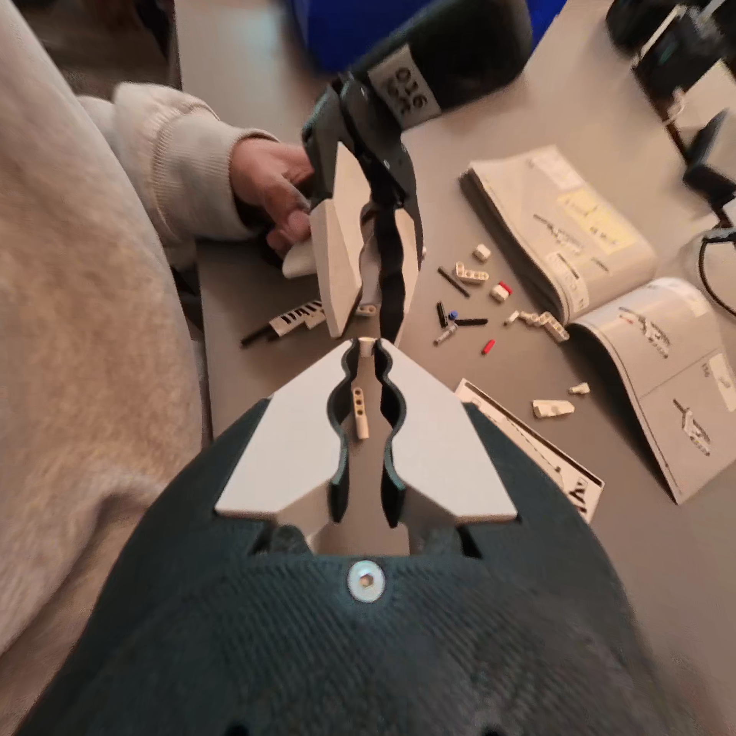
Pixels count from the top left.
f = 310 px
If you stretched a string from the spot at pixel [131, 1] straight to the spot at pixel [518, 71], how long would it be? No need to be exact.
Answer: 184 cm.
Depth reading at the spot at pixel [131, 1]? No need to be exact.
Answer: 115 cm.
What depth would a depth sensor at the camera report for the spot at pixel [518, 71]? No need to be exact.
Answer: 16 cm.
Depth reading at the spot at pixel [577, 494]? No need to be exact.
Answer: 25 cm.
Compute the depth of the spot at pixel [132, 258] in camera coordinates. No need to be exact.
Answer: 20 cm.
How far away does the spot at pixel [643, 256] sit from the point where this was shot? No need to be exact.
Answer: 30 cm.
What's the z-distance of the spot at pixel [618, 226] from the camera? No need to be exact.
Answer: 31 cm.
